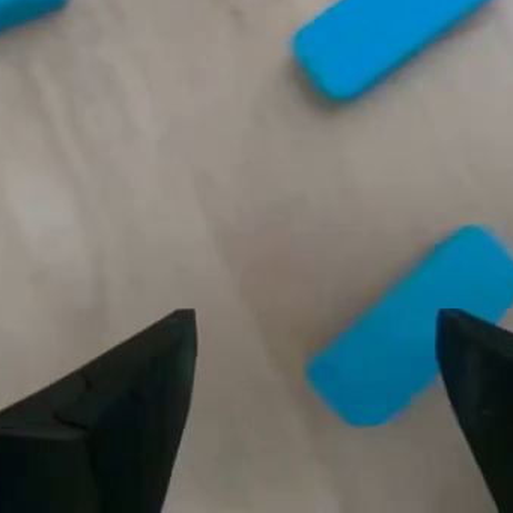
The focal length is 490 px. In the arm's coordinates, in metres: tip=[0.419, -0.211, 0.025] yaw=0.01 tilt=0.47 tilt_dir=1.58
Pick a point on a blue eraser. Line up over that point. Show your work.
Blue eraser: pixel (367, 375)
Going straight down, the gripper lands at: (309, 323)
Offset right in the picture ≈ 0.014 m
Offset up in the picture ≈ -0.013 m
Picture right, in the arm's axes = (cos(yaw), sin(yaw)) = (cos(0.01), sin(0.01)) = (1.000, 0.010)
Picture up, in the arm's axes = (-sin(yaw), cos(yaw)) = (-0.010, 1.000)
Move = offset right · picture right + offset up · picture up = 0.014 · (1.000, 0.010) + (-0.013) · (-0.010, 1.000) = (0.014, -0.013) m
New position = tip + move = (0.419, -0.211) + (0.014, -0.013) = (0.433, -0.224) m
Distance to move = √(0.014² + (-0.013)²) = 0.019 m
Lined up to begin with (within 0.02 m)? 0.019 < 0.02, so yes
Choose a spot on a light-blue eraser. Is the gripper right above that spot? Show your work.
Light-blue eraser: pixel (405, 6)
Going straight down, the gripper lands at: (309, 323)
Offset right in the picture ≈ 0.024 m
Offset up in the picture ≈ 0.081 m
Picture right, in the arm's axes = (cos(yaw), sin(yaw)) = (cos(0.01), sin(0.01)) = (1.000, 0.010)
Picture up, in the arm's axes = (-sin(yaw), cos(yaw)) = (-0.010, 1.000)
Move = offset right · picture right + offset up · picture up = 0.024 · (1.000, 0.010) + 0.081 · (-0.010, 1.000) = (0.023, 0.081) m
New position = tip + move = (0.419, -0.211) + (0.023, 0.081) = (0.442, -0.130) m
Distance to move = √(0.023² + 0.081²) = 0.084 m
Lined up (within 0.02 m)? 0.084 ≥ 0.02, so no
